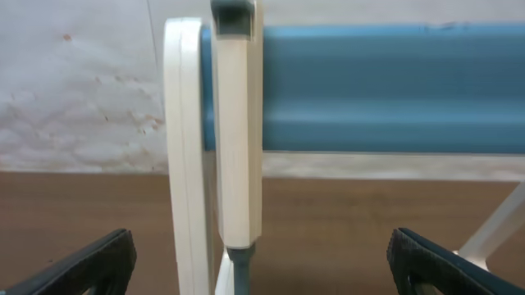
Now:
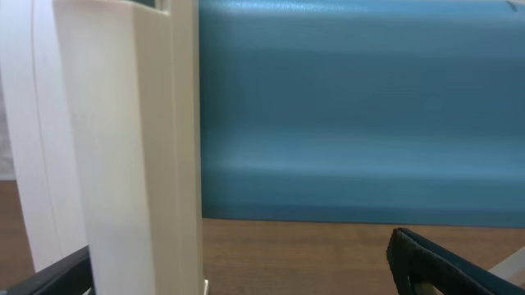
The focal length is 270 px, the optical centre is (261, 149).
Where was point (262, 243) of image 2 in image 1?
[288, 217]
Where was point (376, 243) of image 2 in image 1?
[389, 218]
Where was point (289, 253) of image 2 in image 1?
[312, 224]
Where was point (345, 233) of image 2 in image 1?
[361, 209]
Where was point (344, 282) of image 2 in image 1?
[359, 246]
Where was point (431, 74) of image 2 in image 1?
[396, 58]
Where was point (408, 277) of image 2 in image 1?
on the gripper
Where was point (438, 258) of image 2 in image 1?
on the gripper
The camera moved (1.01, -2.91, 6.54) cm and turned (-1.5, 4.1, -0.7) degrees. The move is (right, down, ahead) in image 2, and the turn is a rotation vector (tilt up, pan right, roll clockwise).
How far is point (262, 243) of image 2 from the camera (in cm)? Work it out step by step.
Same point in image 1: (288, 217)
Lens distortion: small
With the camera's turn undone = (288, 217) rotated by (1.5, -4.1, 0.7) degrees = (268, 209)
Shift in y = 209 - 243 = -34 px
Pixels from centre = 209 - 149 = 60 px
Depth = (focal length * move down - pixels from centre * move ahead) / shift = (270 * (-2.91) - 60 * 6.54) / (-34) = (-785.7 - 392.4) / (-34) = -1178.1 / (-34) = 34.6 cm
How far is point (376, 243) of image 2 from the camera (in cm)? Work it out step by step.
Same point in image 1: (389, 218)
Lens distortion: small
With the camera's turn undone = (389, 218) rotated by (1.5, -4.1, 0.7) degrees = (365, 210)
Shift in y = 210 - 243 = -33 px
Pixels from centre = 210 - 149 = 61 px
Depth = (focal length * move down - pixels from centre * move ahead) / shift = (270 * (-2.91) - 61 * 6.54) / (-33) = (-785.7 - 398.94) / (-33) = -1184.64 / (-33) = 35.9 cm
